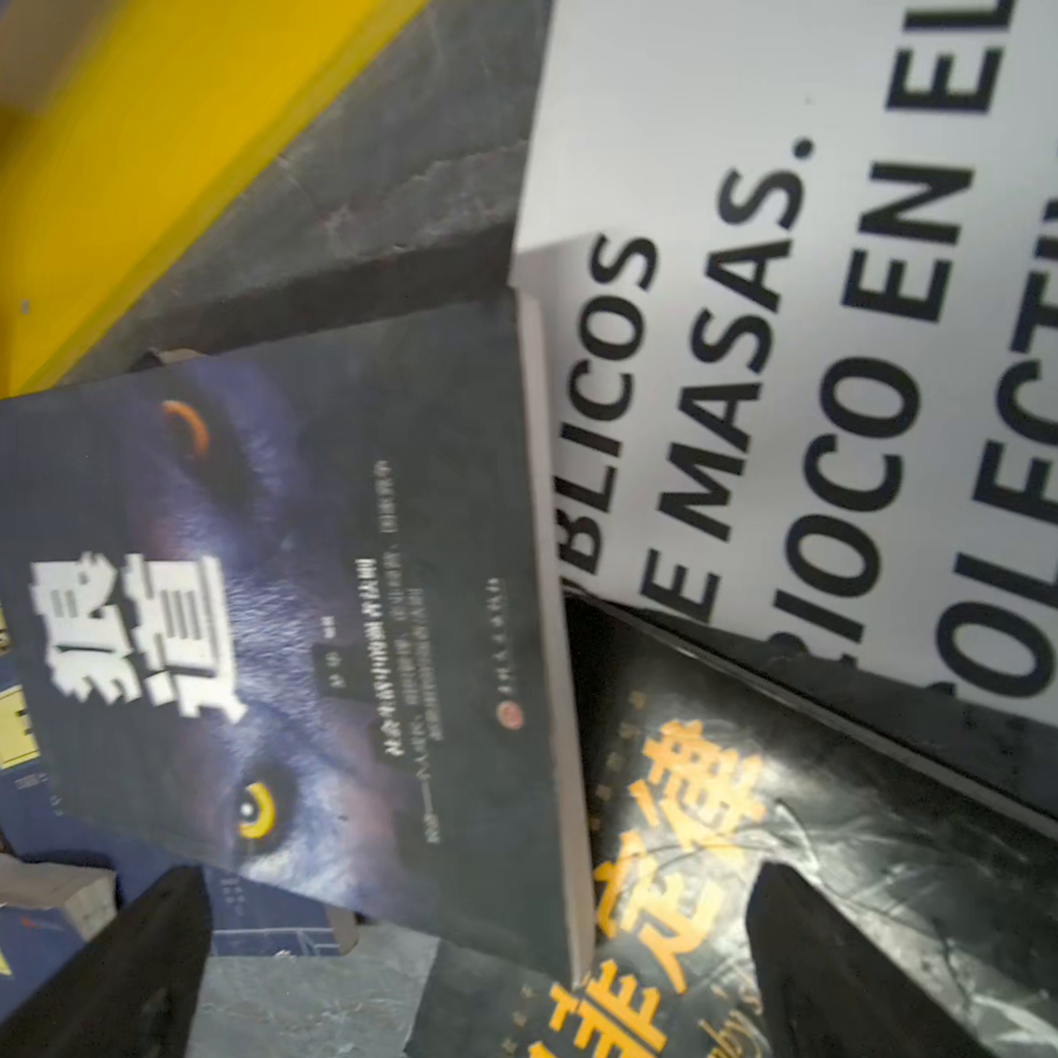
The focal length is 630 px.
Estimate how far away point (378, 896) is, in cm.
17.0
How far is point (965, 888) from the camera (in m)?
0.116
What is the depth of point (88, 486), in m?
0.195
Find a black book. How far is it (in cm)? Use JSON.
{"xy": [265, 520], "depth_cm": 16.3}
